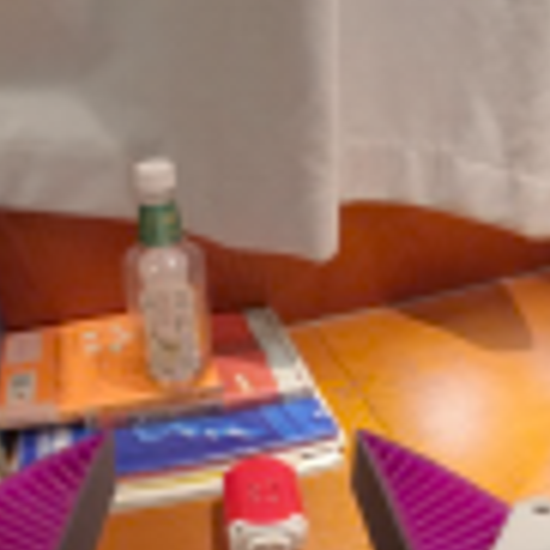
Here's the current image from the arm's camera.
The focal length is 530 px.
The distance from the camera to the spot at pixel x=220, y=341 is 553 millimetres.
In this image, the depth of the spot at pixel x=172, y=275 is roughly 414 millimetres.
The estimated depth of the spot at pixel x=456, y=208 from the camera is 555 millimetres.
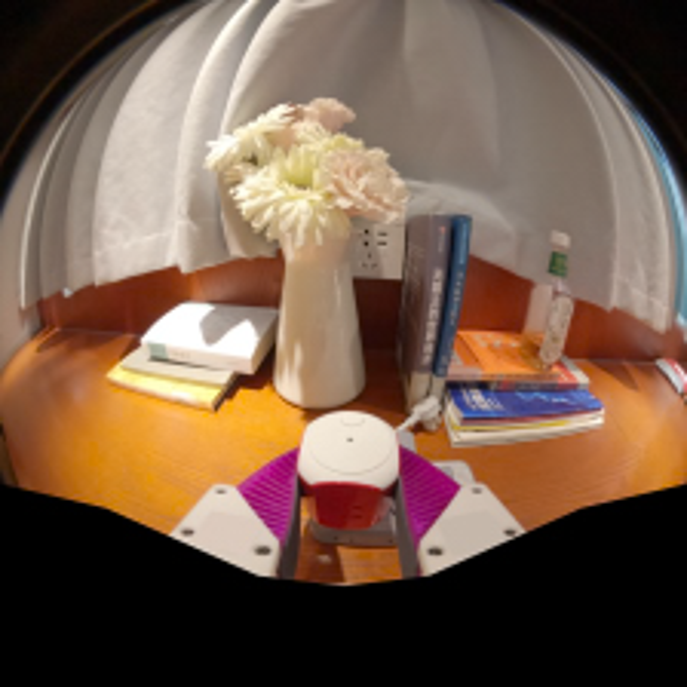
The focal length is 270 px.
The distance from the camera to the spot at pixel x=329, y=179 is 184 millimetres.
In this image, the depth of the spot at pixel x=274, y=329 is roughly 423 millimetres.
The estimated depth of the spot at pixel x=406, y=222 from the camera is 347 millimetres.
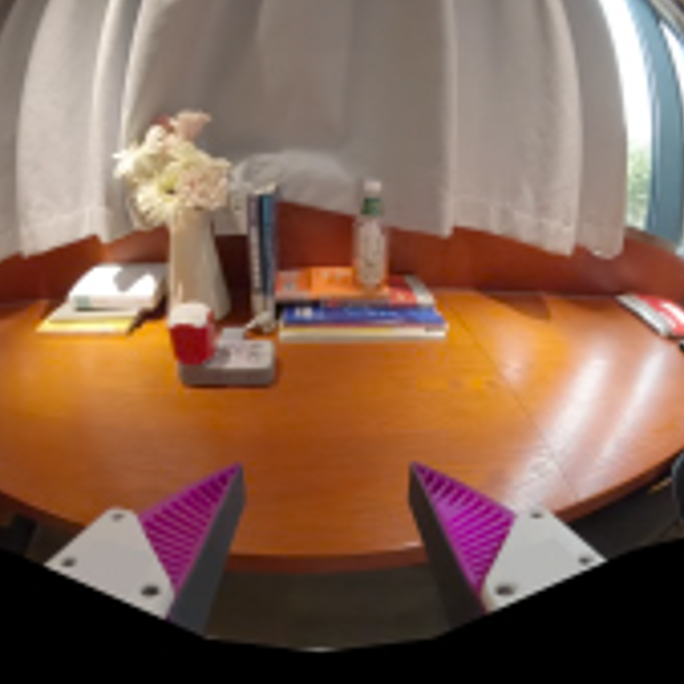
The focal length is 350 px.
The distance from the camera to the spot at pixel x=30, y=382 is 440 millimetres.
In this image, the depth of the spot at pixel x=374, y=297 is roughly 652 millimetres.
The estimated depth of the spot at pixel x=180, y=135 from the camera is 495 millimetres.
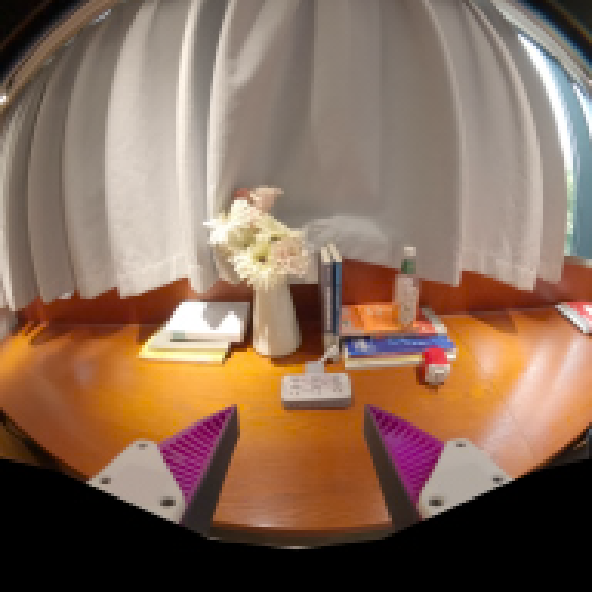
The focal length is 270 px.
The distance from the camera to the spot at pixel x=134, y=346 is 734 millimetres.
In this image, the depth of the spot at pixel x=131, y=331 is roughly 820 millimetres.
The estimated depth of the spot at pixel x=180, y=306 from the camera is 769 millimetres.
